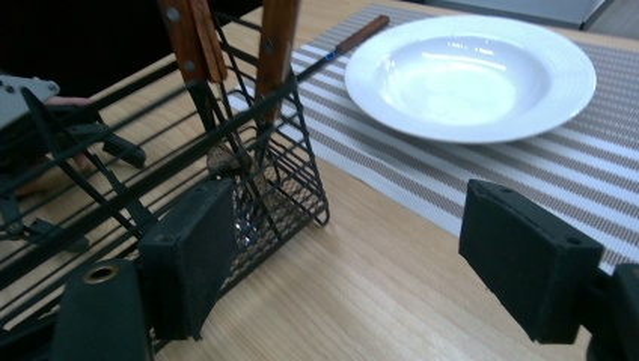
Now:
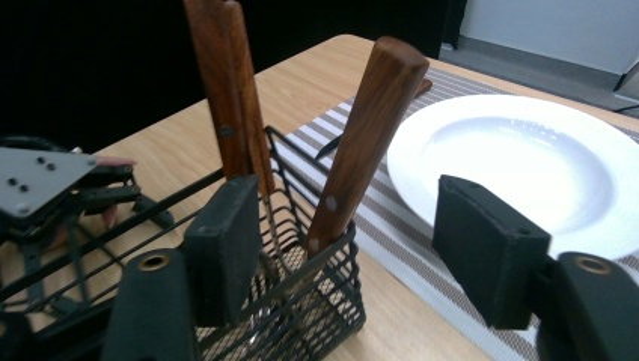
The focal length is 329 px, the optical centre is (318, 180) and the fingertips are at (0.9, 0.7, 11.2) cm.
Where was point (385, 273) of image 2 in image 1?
[347, 176]
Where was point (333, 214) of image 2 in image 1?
[271, 55]
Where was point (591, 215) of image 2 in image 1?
[531, 104]
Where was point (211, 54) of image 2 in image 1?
out of view
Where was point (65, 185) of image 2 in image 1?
[25, 109]
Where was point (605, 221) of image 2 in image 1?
[541, 105]
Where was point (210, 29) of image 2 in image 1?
out of view
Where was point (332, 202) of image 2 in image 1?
[268, 44]
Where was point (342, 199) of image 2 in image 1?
[277, 37]
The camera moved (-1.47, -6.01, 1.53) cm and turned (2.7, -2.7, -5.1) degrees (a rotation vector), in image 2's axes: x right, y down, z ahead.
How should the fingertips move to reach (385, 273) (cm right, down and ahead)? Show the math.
In image 1: (347, 176)
Lens distortion: small
Without the rotation = (347, 176) rotated by (-2.7, 2.7, 5.1) degrees = (362, 195)
Parallax in y = 195 - 273 = -78 px
Pixels from centre = 195 - 180 = 15 px
Depth = (focal length · move down - pixels from centre · move ahead) / parallax = (329 · (-6.01) - 15 · 1.53) / (-78) = (-1977.29 - 22.95) / (-78) = -2000.24 / (-78) = 25.6 cm
Right of the camera = (x - centre x) · depth / focal length = (385 - 318) · 25.6 / 329 = 5.2 cm
Down from the camera = (y - centre y) · depth / focal length = (273 - 180) · 25.6 / 329 = 7.2 cm
Offset = (right, down, depth) - fingertips = (5.2, 7.2, 25.6) - (0.9, 0.7, 11.2) = (4.3, 6.5, 14.4) cm
If I closed now, would that point be between the fingertips? no
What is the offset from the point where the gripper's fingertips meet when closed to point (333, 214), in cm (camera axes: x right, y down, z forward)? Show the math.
In image 1: (271, 55)
Lens distortion: small
Without the rotation = (271, 55) rotated by (-2.7, 2.7, 5.1) degrees = (298, 70)
Parallax in y = 70 - 214 = -144 px
Pixels from centre = 70 - 180 = -110 px
Depth = (focal length · move down - pixels from centre · move ahead) / parallax = (329 · (-6.01) - (-110) · 1.53) / (-144) = (-1977.29 - (-168.3)) / (-144) = -1808.99 / (-144) = 12.6 cm
Right of the camera = (x - centre x) · depth / focal length = (333 - 318) · 12.6 / 329 = 0.6 cm
Down from the camera = (y - centre y) · depth / focal length = (214 - 180) · 12.6 / 329 = 1.3 cm
Offset = (right, down, depth) - fingertips = (0.6, 1.3, 12.6) - (0.9, 0.7, 11.2) = (-0.3, 0.6, 1.4) cm
If I closed now, would that point be between the fingertips? maybe
